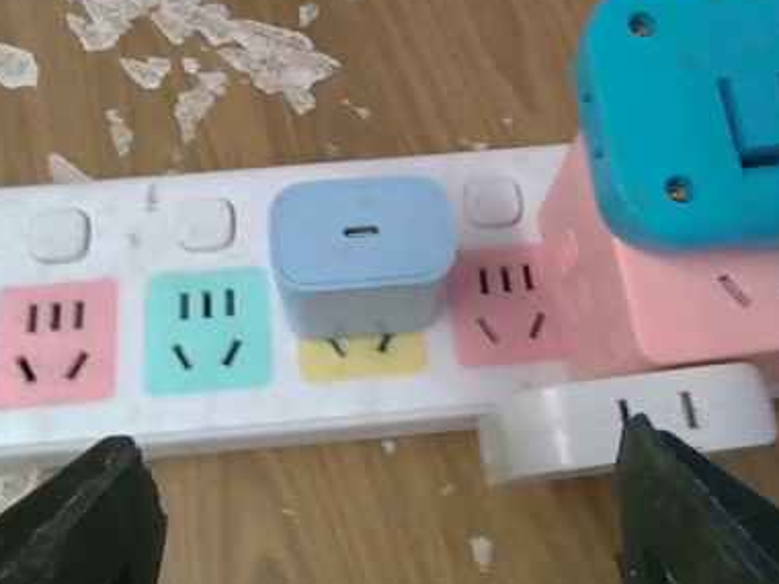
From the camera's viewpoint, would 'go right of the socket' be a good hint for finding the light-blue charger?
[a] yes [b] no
a
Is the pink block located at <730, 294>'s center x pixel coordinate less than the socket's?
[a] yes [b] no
b
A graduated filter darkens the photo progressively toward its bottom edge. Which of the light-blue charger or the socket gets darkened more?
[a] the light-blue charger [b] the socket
b
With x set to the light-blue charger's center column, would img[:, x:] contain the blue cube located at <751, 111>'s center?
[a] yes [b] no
a
